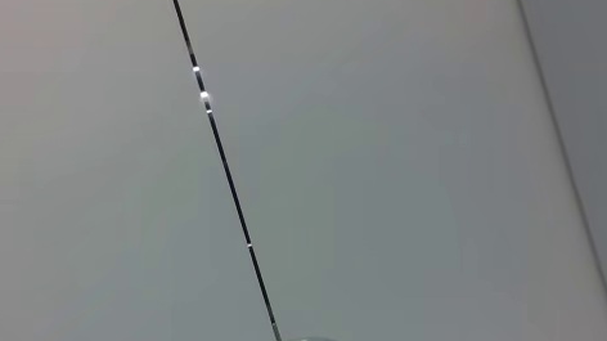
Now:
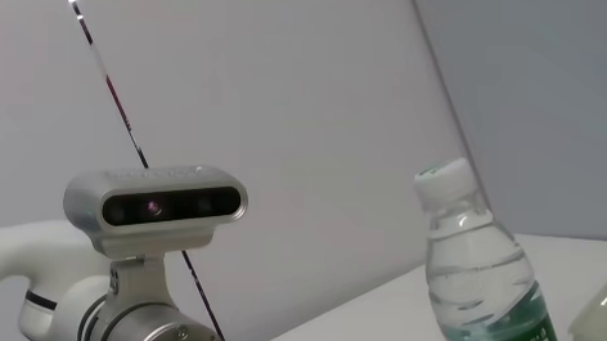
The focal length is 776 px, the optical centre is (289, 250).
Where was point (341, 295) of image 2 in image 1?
out of view
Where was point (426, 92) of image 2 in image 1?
[574, 259]
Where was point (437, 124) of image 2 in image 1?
[585, 294]
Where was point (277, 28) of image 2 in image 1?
[417, 183]
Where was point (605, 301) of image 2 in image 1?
out of view
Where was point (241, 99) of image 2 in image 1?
[372, 250]
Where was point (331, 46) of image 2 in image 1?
[473, 205]
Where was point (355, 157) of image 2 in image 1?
[489, 321]
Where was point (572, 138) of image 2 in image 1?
out of view
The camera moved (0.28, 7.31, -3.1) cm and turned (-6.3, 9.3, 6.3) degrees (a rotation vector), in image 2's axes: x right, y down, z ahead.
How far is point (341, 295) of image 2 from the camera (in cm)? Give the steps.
Match in image 1: out of view, so can't triangulate
Depth ≈ 92.2 cm
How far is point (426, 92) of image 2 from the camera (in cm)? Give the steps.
Match in image 1: (574, 259)
Lens distortion: small
With the camera's turn undone = (574, 259) rotated by (6.3, -9.3, -6.3) degrees = (434, 151)
Parallax in y = 151 - 92 = 59 px
Pixels from centre = 151 - 250 = -99 px
Depth = (focal length · move down - pixels from centre · move ahead) / parallax = (776 · 7.31 - (-99) · (-3.1)) / 59 = (5672.56 - 306.9) / 59 = 5365.66 / 59 = 90.9 cm
